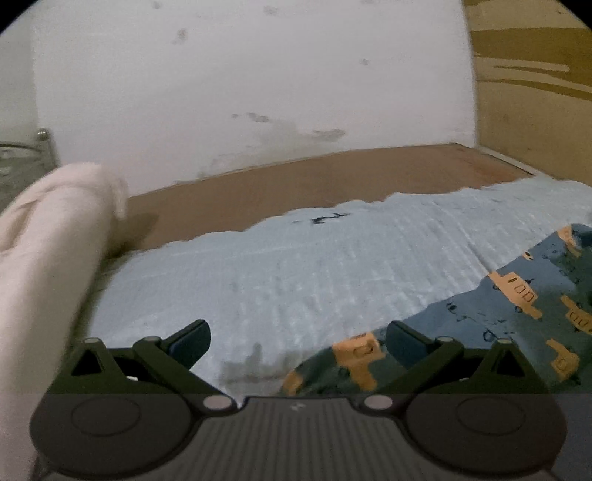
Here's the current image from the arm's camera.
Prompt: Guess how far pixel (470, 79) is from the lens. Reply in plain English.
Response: About 100.1 cm.

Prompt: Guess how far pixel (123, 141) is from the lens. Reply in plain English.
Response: About 108.5 cm.

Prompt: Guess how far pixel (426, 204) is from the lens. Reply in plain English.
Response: About 45.4 cm.

